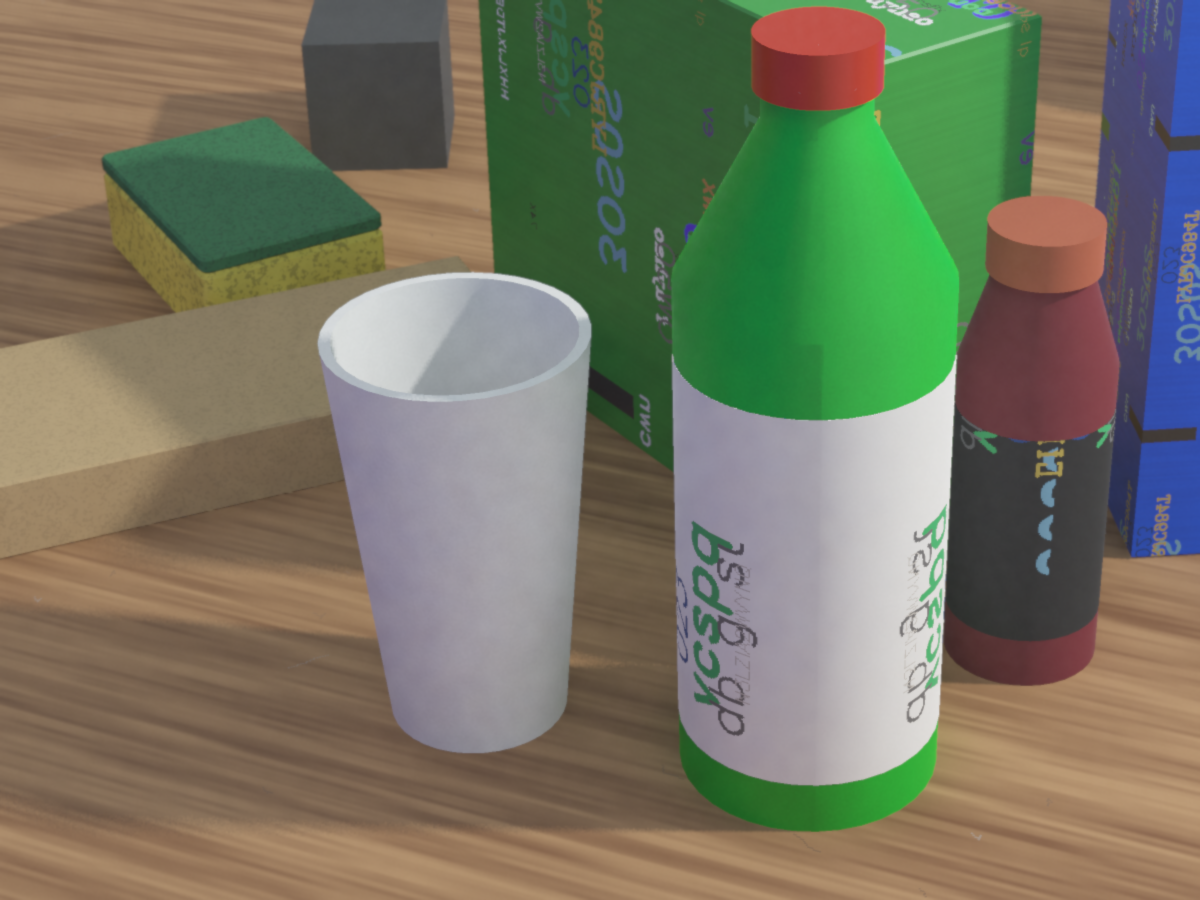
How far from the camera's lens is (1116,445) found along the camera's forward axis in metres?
0.744

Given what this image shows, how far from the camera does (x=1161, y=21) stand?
0.668 metres

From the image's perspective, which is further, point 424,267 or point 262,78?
point 262,78

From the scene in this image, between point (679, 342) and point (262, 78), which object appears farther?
point (262, 78)

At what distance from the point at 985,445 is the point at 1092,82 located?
0.438 meters

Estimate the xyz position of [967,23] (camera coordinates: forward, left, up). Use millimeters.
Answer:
(659, -97, 113)

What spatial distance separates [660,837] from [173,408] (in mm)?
236

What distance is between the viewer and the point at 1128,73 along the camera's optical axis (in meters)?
0.705

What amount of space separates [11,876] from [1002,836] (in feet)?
0.819

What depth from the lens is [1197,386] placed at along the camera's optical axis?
27.79 inches

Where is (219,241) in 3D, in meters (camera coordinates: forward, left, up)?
(0.853, 0.130, 0.071)

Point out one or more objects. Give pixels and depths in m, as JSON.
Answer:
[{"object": "block", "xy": [379, 84], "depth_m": 0.973}, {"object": "cup", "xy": [465, 494], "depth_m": 0.614}]

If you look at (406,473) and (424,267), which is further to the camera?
(424,267)

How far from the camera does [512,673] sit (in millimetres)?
651

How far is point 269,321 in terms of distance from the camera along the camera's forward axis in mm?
826

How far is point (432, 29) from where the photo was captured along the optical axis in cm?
97.5

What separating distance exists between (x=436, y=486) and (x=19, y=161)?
46.0 cm

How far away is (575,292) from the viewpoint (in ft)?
2.626
